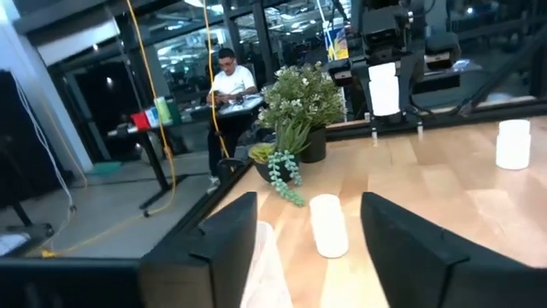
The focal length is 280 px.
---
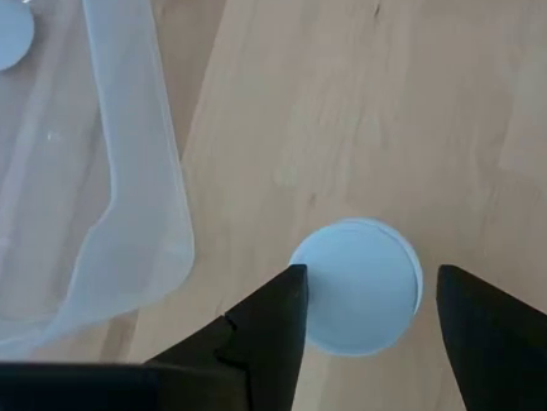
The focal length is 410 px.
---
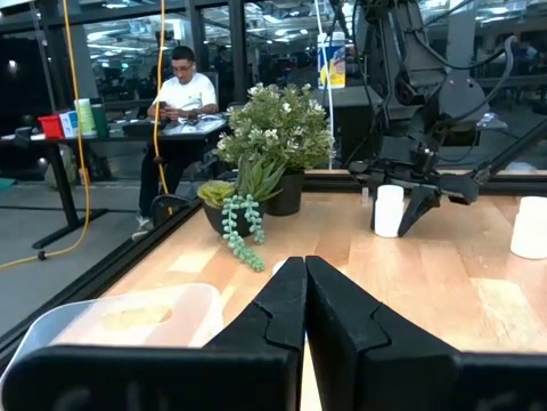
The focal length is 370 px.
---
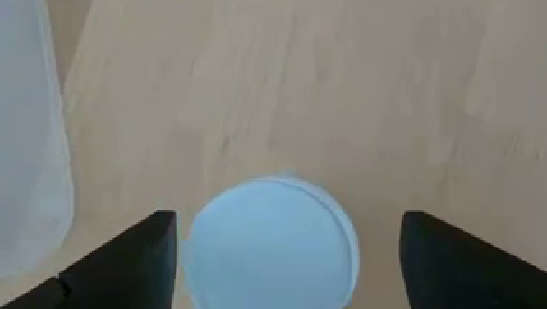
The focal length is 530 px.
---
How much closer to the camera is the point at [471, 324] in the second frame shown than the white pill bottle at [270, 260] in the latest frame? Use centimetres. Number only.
4
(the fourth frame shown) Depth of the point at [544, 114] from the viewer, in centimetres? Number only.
18
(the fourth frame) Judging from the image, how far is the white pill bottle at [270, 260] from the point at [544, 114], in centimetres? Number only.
11
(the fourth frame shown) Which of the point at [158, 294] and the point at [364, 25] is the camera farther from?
point at [364, 25]
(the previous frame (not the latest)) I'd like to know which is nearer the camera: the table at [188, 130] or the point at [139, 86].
table at [188, 130]
